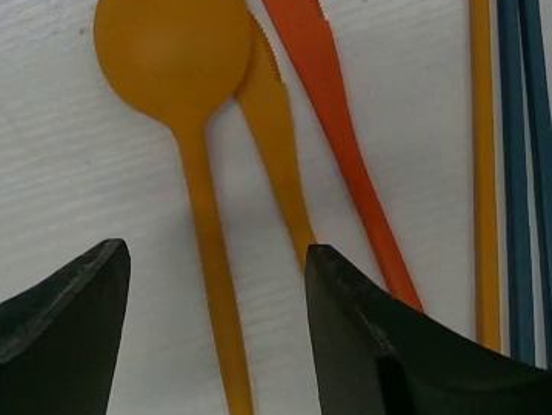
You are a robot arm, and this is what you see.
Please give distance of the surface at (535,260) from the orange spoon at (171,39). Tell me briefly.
Roughly 13 centimetres.
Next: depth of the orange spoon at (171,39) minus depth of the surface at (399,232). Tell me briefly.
-3 centimetres, approximately.
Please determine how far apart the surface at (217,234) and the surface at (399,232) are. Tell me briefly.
About 5 centimetres.
